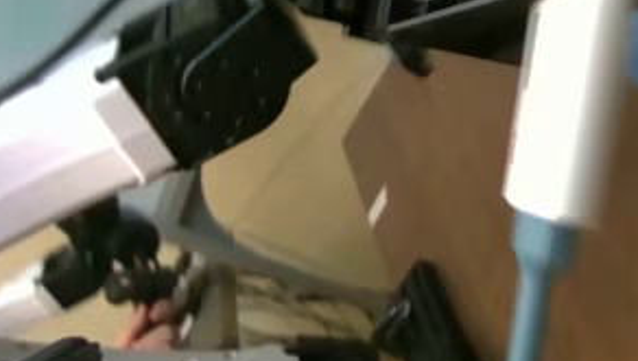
lens-to-spot at pixel (459,173) distance:
70.5 cm.
lens-to-spot at pixel (12,198) distance:
34.1 cm.
lens-to-spot at pixel (591,62) distance:
18.1 cm.
lens-to-spot at pixel (435,73) distance:
83.5 cm.
